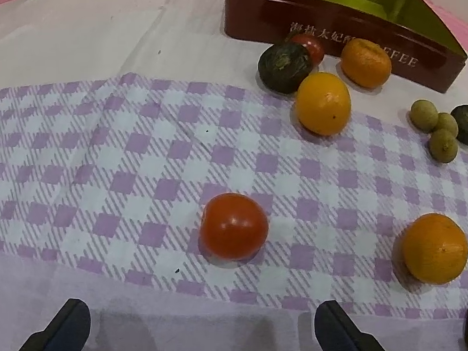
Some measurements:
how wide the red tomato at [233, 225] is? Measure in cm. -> about 3.0 cm
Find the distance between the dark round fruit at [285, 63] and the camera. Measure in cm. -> about 16.4 cm
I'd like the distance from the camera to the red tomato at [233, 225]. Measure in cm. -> about 12.4 cm
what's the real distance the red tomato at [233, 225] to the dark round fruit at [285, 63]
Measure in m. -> about 0.118 m
